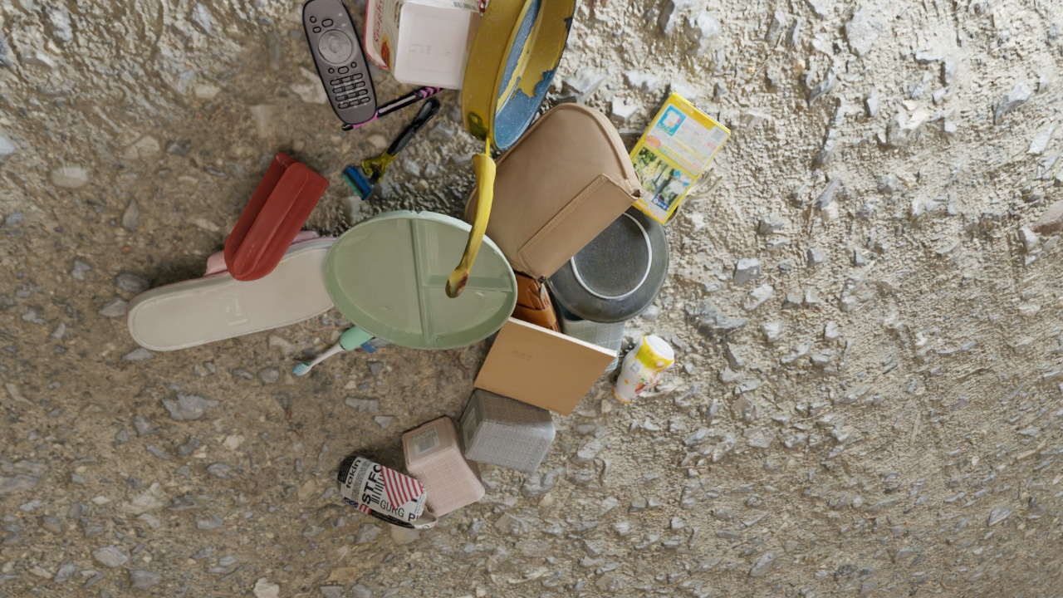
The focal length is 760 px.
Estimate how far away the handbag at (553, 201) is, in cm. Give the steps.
Edges: (492, 241), (618, 133)
Physical size ≈ 19.4 cm
Apparent size = √((618 - 492)² + (241 - 133)²) = 166 px
Depth = focal length · physical size / apparent size = 760 · 19.4 / 166 = 88.8 cm
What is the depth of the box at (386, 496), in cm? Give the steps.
Edges: (337, 477), (435, 517)
Physical size ≈ 15.6 cm
Apparent size = √((435 - 337)² + (517 - 477)²) = 106 px
Depth = focal length · physical size / apparent size = 760 · 15.6 / 106 = 111.8 cm
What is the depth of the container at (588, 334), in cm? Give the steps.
Edges: (551, 300), (624, 329)
Physical size ≈ 10.9 cm
Apparent size = √((624 - 551)² + (329 - 300)²) = 79 px
Depth = focal length · physical size / apparent size = 760 · 10.9 / 79 = 104.9 cm
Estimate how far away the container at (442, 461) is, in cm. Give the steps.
Edges: (418, 426), (463, 507)
Physical size ≈ 13.8 cm
Apparent size = √((463 - 418)² + (507 - 426)²) = 93 px
Depth = focal length · physical size / apparent size = 760 · 13.8 / 93 = 112.8 cm
